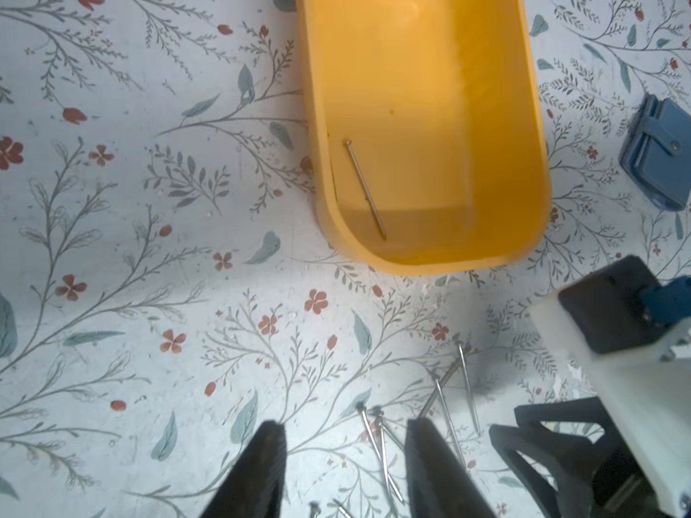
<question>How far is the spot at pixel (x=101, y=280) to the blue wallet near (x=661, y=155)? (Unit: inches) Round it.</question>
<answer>21</answer>
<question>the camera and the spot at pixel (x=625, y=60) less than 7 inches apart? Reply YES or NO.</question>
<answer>NO</answer>
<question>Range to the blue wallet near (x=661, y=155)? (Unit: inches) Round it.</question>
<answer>14</answer>
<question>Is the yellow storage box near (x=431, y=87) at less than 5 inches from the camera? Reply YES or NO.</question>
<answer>NO</answer>
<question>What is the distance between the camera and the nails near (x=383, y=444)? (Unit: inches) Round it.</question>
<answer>9</answer>
